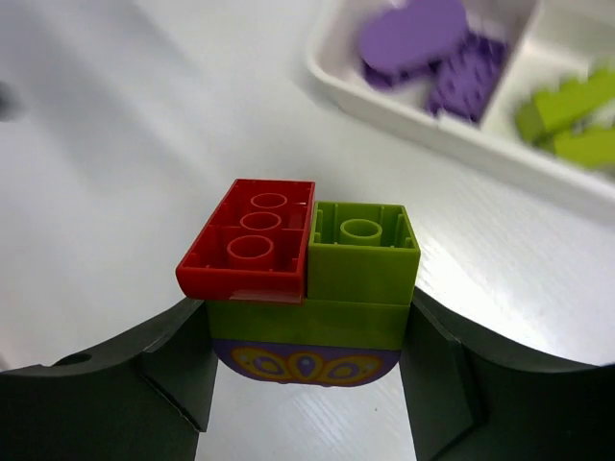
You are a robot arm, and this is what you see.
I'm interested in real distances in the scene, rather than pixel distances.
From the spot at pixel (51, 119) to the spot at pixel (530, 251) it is 36.0 centimeters.
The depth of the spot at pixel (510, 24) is 22.4 centimeters.
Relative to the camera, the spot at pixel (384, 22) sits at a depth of 21.9 centimeters.
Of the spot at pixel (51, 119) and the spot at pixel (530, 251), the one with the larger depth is the spot at pixel (51, 119).
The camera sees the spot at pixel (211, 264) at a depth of 10.9 centimeters.
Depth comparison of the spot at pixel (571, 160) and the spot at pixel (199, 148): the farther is the spot at pixel (199, 148).
